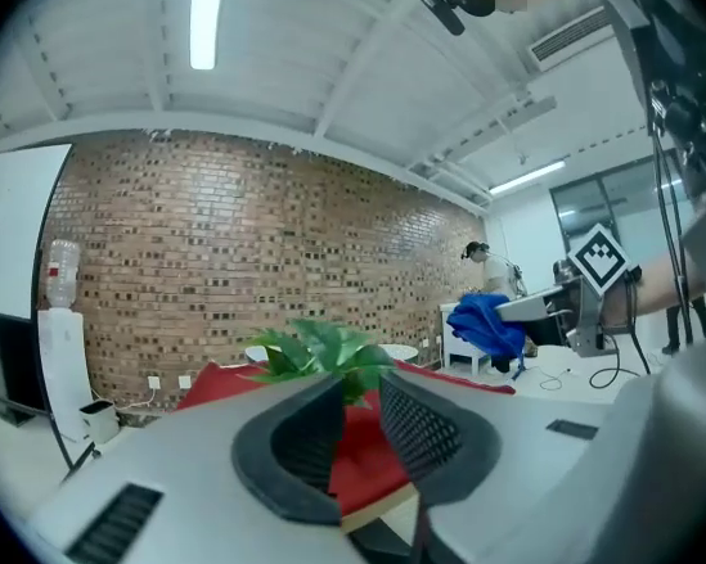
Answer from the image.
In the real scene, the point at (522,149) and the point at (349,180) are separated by 2.8 m, point to point.
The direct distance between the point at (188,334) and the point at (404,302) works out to 2.3 m.
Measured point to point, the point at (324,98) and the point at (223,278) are 2.3 m apart.
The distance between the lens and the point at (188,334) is 1.3 m.
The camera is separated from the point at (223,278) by 1.5 m.
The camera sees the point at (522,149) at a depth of 2.0 m.
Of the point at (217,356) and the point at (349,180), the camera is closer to the point at (217,356).
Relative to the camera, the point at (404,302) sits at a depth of 2.4 m.
